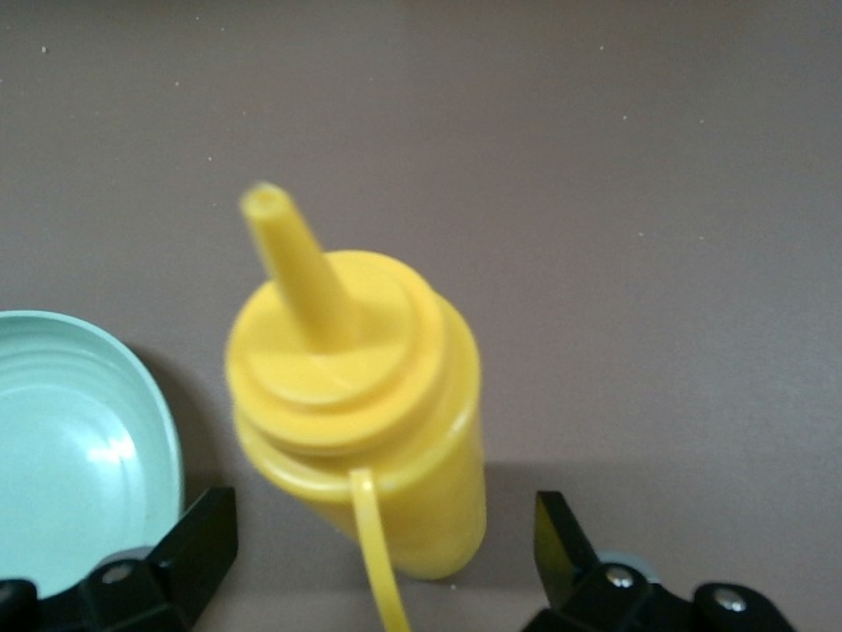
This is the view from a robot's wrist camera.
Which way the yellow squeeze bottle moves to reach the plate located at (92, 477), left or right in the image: left.
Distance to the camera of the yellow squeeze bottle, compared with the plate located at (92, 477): closer.
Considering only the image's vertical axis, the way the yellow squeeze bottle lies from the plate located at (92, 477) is up.
